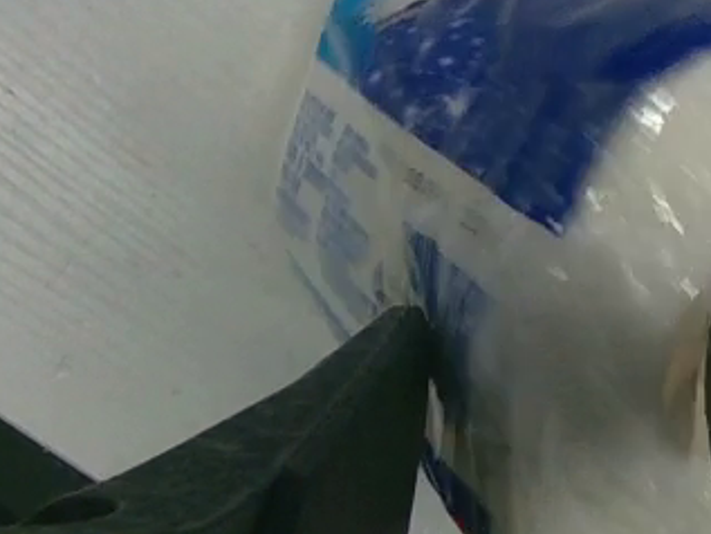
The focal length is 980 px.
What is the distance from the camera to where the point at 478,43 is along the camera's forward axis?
151mm

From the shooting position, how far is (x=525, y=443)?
5.21 inches

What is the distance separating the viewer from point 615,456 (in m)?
0.13

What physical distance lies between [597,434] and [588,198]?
0.03 meters

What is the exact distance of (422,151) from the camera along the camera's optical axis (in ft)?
0.50

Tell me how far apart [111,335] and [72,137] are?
0.156 ft

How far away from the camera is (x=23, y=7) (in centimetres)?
22.6

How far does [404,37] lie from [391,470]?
3.25 inches

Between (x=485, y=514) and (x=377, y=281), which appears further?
(x=377, y=281)

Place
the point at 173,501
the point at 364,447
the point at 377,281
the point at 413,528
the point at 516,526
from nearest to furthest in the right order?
the point at 173,501 → the point at 364,447 → the point at 516,526 → the point at 377,281 → the point at 413,528

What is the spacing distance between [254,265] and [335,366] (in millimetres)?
134

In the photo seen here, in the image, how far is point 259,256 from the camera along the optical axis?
0.25 metres

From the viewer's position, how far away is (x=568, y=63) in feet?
0.44

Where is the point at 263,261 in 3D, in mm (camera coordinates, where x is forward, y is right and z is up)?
(248, -21, 2)

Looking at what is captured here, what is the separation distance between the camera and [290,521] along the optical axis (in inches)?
3.20

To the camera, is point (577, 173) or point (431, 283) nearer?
point (577, 173)

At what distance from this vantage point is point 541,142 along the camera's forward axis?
0.13 meters

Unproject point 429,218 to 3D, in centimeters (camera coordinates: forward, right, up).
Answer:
(14.7, 1.1, 0.7)

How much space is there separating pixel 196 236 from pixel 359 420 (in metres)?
0.15

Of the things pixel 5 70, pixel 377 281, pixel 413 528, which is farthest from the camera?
pixel 413 528

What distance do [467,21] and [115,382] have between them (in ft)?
0.45

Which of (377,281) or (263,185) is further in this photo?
(263,185)

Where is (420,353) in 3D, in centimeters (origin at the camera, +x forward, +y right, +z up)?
(13.8, 1.0, -1.2)
